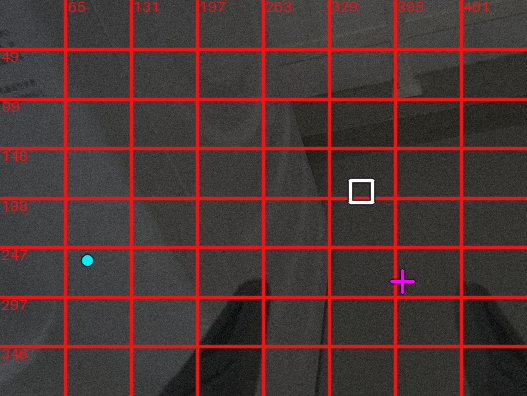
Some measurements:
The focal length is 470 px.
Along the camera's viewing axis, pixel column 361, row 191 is 93.3 cm out.
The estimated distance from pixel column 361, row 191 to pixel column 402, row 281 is 28.2 cm.
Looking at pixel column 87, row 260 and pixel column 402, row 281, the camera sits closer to pixel column 87, row 260.
